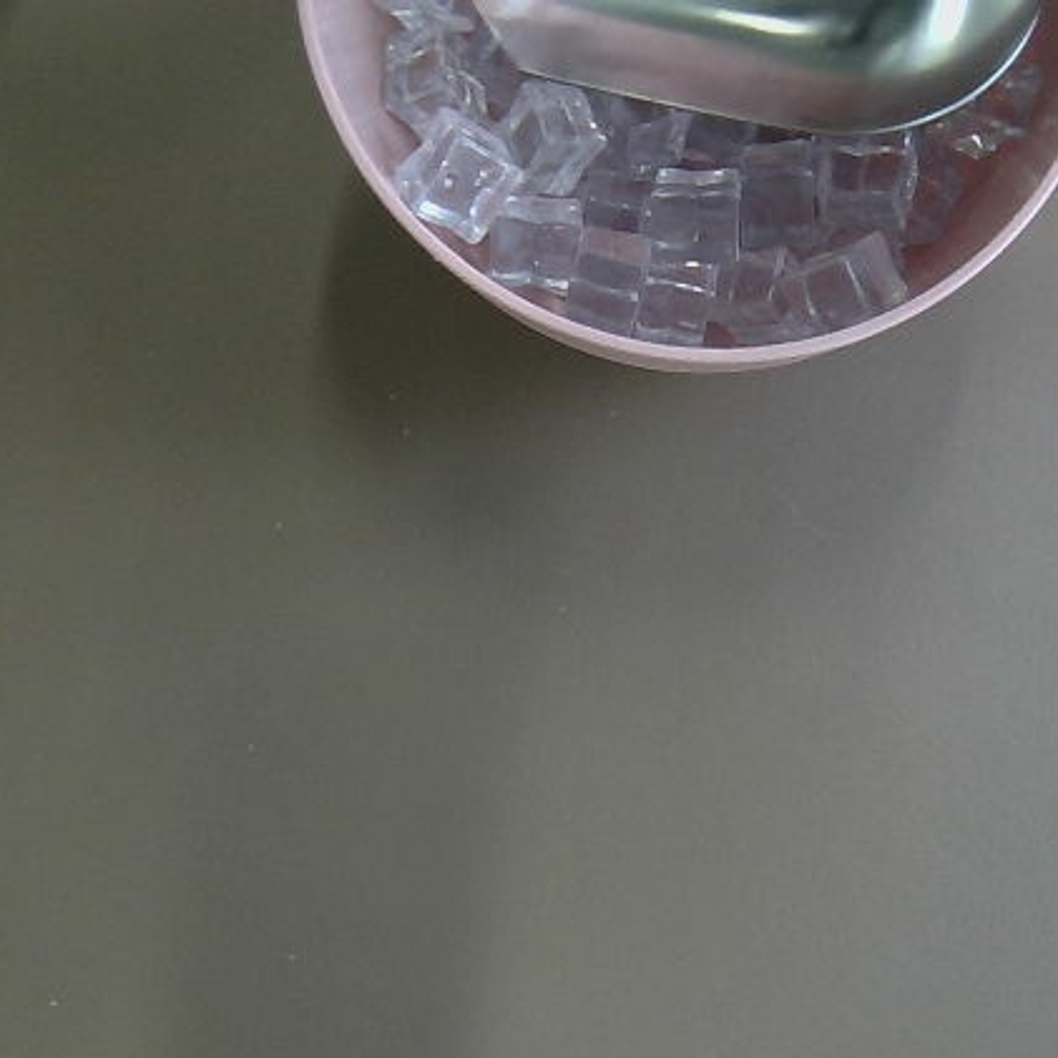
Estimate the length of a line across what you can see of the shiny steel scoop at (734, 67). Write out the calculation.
Actual size ≈ 12.7 cm
Edge pixels: (518, 67), (1006, 67)
Size in pixels = 1006 - 518 = 488 px
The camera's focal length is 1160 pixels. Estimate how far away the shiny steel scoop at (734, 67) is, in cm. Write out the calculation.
Distance from the camera = focal length × actual size / size in pixels = 1160 × 12.7 / 488 = 30.2 cm
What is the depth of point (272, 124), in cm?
37.1
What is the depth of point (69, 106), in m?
0.37
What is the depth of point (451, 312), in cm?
37.0
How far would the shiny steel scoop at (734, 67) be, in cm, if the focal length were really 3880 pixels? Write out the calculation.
Distance from the camera = focal length × actual size / size in pixels = 3880 × 12.7 / 488 = 101.0 cm
